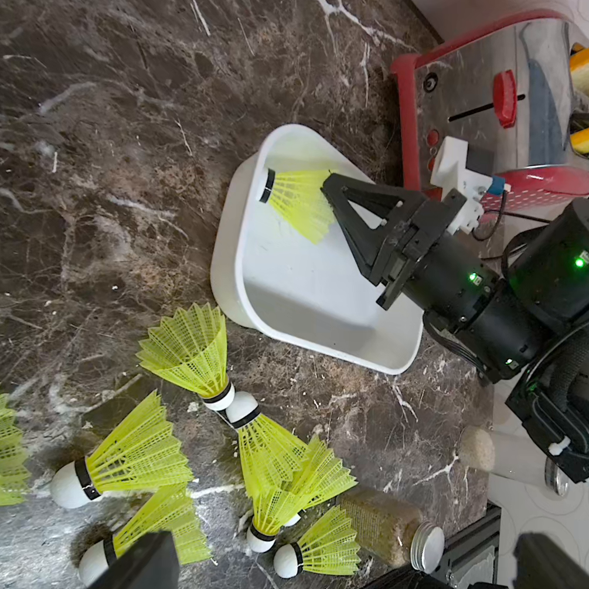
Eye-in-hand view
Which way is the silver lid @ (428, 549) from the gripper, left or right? right
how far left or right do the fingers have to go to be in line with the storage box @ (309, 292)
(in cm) left by 3.4 centimeters
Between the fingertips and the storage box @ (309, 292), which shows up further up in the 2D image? the storage box @ (309, 292)
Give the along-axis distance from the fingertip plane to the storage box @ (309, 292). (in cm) 31.6 centimeters
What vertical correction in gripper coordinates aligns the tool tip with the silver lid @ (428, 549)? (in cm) down by 26.2 centimeters
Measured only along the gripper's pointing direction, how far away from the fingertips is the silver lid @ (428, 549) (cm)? 18.6 centimeters
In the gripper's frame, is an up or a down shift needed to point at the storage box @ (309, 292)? down
